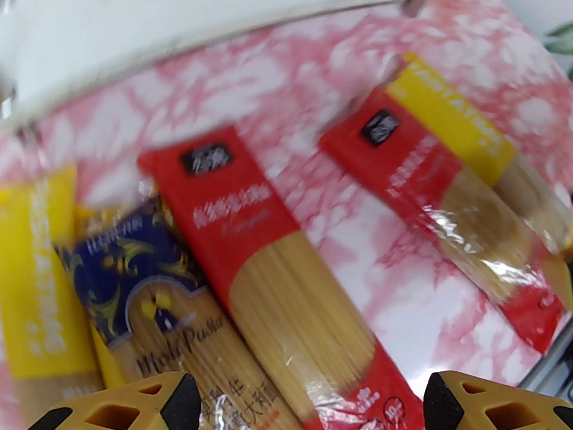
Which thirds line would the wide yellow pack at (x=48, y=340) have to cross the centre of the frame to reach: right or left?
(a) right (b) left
(a) right
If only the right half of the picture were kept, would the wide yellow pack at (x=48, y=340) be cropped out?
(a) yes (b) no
(a) yes
